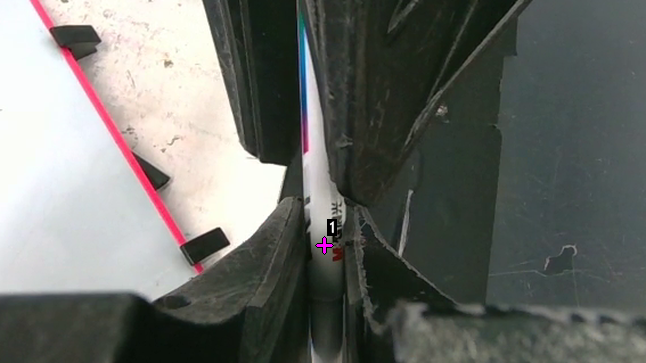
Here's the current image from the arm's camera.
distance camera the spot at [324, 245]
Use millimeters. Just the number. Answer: 115
